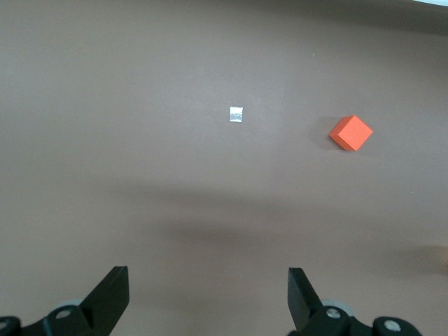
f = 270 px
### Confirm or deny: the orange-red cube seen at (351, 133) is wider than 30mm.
Yes

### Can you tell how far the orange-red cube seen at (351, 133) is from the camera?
51.2cm

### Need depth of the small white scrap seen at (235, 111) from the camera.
55.1cm

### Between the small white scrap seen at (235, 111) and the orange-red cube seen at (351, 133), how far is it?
22.6cm

